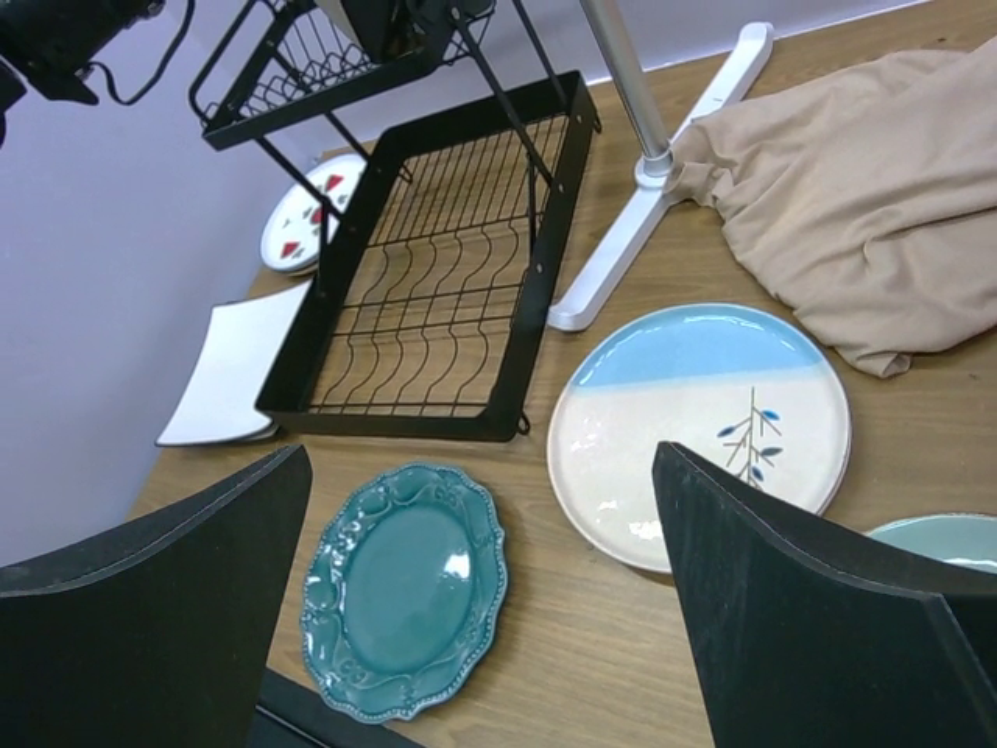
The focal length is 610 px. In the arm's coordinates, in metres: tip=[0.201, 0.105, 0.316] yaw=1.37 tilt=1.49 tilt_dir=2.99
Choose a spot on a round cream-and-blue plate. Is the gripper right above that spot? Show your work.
Round cream-and-blue plate: pixel (725, 381)
Spot straight below the gripper: (731, 653)
Error right in the picture ≈ 0.034 m
Error up in the picture ≈ 0.179 m
Picture right, in the arm's axes = (cos(yaw), sin(yaw)) = (cos(1.37), sin(1.37)) = (0.199, 0.980)
Picture up, in the arm's axes = (-sin(yaw), cos(yaw)) = (-0.980, 0.199)
Move = error right × picture right + error up × picture up = 0.034 × (0.199, 0.980) + 0.179 × (-0.980, 0.199) = (-0.169, 0.069) m
New position = tip + move = (0.201, 0.105) + (-0.169, 0.069) = (0.032, 0.174) m
Length of the move = √((-0.169)² + 0.069²) = 0.183 m
Lined up (within 0.02 m)? 0.183 ≥ 0.02, so no
